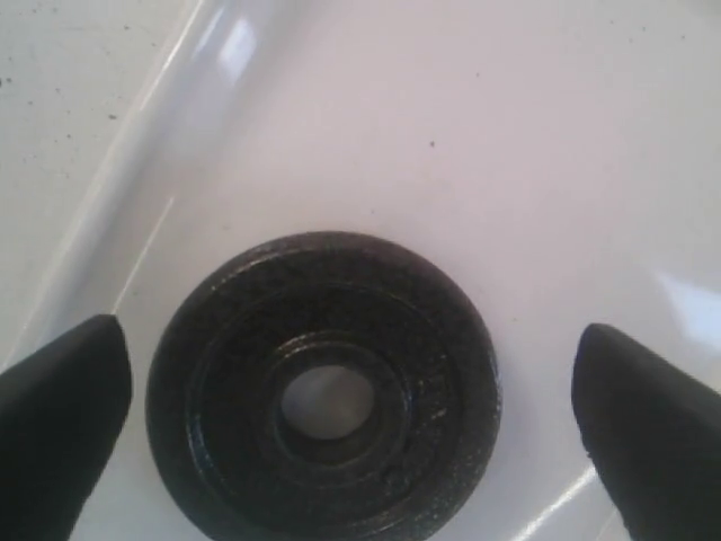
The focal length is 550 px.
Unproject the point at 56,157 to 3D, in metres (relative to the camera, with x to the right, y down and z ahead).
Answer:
(-0.077, -0.023, 0.144)

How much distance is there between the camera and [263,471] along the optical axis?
0.13 m

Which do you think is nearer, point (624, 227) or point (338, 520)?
point (338, 520)

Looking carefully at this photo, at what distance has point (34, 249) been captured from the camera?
0.15 m

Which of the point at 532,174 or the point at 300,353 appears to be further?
the point at 532,174

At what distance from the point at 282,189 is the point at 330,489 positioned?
0.08m

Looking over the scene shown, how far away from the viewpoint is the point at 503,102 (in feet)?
0.50

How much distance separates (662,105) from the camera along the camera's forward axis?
15.7 centimetres

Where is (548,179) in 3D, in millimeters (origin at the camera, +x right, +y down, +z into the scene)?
(52, -19, 154)

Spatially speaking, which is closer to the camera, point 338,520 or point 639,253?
point 338,520

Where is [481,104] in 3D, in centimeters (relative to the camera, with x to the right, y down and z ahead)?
(3.3, -3.9, 15.1)

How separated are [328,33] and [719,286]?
0.13m

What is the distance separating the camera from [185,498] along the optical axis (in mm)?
129

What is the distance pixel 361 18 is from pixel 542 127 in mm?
57

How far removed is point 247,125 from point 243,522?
98 millimetres

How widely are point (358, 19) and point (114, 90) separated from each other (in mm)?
66

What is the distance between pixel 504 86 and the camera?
0.497 ft

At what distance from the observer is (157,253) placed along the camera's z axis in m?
0.15

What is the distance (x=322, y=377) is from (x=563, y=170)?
0.09 metres

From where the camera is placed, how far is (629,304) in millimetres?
160

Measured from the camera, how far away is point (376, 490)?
0.444 feet
